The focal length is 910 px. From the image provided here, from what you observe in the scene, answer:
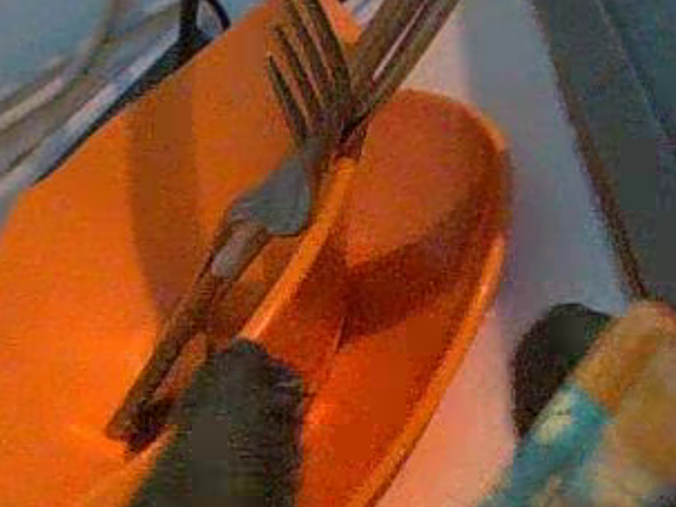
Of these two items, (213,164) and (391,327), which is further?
(213,164)

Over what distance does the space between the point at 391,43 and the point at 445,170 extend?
74 mm

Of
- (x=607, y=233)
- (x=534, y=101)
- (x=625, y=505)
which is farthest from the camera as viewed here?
(x=534, y=101)

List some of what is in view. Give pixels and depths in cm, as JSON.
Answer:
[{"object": "orange plate", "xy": [436, 287], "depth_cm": 23.6}, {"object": "orange bowl", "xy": [110, 320], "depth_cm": 31.1}, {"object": "fork", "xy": [293, 161], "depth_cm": 19.8}, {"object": "utensil handle", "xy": [558, 496], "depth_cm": 6.4}]

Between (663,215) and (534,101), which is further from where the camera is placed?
(534,101)

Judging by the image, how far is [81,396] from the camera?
0.973ft

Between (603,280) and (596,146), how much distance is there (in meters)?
0.05

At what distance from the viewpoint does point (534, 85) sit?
0.899ft

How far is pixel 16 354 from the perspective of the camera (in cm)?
30.2

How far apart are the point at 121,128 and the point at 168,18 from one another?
0.353 feet

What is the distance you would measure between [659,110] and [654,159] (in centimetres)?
1.7

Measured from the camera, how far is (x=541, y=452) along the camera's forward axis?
67 millimetres

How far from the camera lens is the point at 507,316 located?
222mm

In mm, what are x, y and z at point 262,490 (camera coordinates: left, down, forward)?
(6, 20, 73)

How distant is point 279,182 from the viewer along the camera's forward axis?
19.9 centimetres

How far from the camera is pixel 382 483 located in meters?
0.21

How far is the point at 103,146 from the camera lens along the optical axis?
0.32m

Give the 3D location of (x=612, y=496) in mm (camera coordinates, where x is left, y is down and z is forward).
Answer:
(-20, 18, 64)
